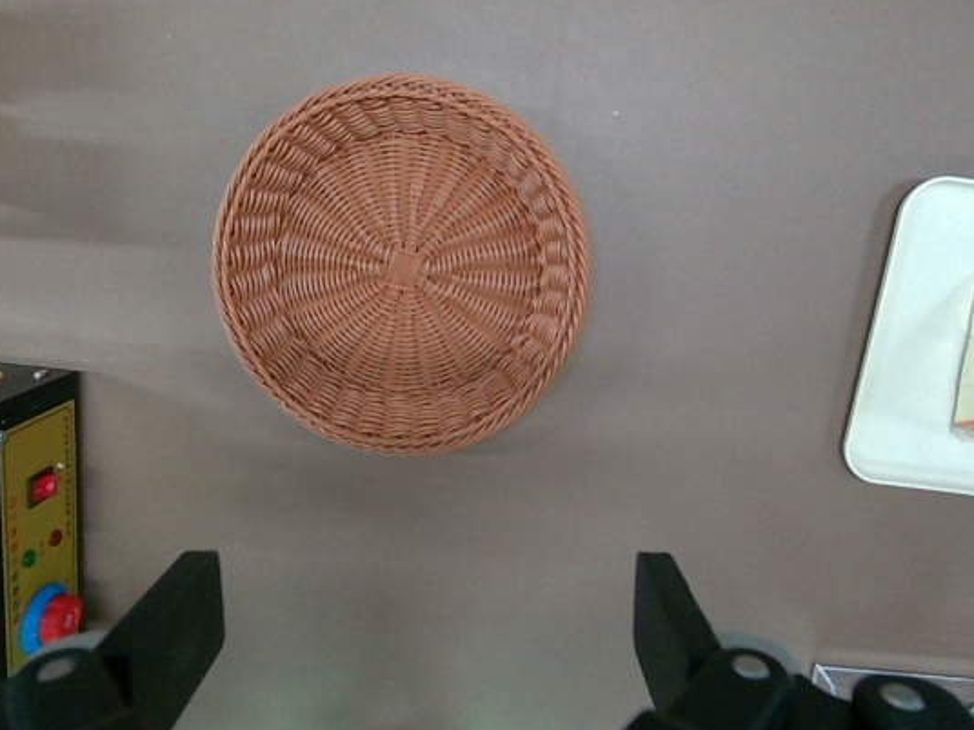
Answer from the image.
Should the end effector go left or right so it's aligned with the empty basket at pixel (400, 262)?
left

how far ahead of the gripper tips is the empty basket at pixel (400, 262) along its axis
43.3cm

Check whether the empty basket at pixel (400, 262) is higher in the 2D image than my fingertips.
yes

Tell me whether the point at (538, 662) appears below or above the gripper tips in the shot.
below

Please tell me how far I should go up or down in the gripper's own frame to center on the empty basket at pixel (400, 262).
up by 4.4cm

